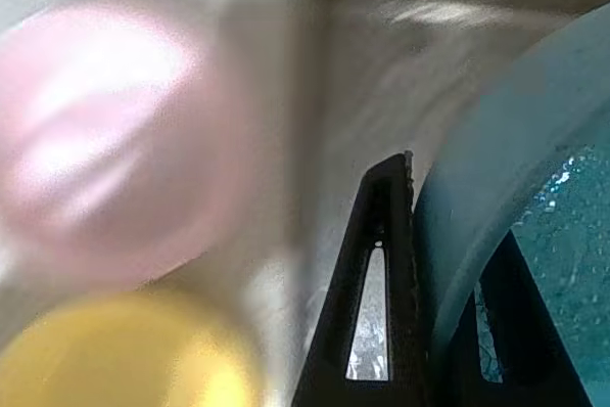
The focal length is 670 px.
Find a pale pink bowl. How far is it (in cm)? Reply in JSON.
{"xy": [106, 118], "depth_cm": 34.3}
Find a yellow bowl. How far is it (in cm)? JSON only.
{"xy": [115, 399], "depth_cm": 34.2}
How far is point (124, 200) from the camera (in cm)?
34.4
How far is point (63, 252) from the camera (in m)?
0.341
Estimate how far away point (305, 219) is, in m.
0.355
